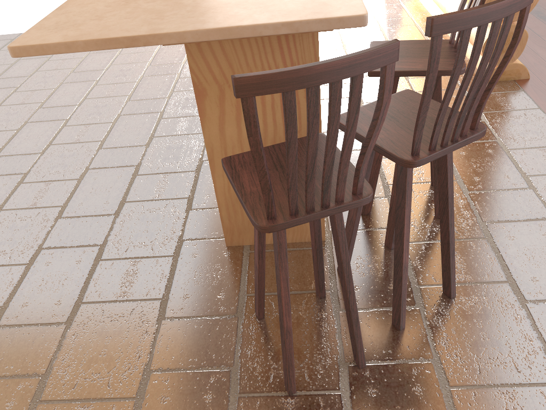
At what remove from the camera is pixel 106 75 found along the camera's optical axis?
476 cm

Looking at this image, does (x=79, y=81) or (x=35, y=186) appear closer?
(x=35, y=186)

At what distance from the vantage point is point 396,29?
16.5ft

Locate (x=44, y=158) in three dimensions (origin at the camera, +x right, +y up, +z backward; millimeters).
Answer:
(-1701, 343, -3520)

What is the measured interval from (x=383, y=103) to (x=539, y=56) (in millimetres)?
3748

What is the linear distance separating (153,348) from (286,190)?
1.08 m

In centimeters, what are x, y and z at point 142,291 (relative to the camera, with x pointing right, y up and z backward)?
(-65, -43, -236)

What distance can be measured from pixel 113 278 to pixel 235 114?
1.09 meters

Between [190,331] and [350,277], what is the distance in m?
0.86

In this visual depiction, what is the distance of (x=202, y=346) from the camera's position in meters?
2.07

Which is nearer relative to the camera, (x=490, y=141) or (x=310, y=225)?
(x=310, y=225)

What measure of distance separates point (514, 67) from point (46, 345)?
12.4ft

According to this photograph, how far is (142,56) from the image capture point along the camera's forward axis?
509cm

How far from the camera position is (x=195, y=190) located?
9.87 ft

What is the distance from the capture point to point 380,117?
1.21 m

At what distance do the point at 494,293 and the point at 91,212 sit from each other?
2.29 metres

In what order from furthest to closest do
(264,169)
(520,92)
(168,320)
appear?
(520,92)
(168,320)
(264,169)

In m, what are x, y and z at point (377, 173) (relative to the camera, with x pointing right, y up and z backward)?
(0.55, 0.17, -2.50)

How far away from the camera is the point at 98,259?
2.58 m

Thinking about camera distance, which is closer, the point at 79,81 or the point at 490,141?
the point at 490,141

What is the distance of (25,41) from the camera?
5.22 feet

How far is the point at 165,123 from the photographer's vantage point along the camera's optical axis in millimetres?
3797

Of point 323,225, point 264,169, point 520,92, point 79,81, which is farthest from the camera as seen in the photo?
point 79,81
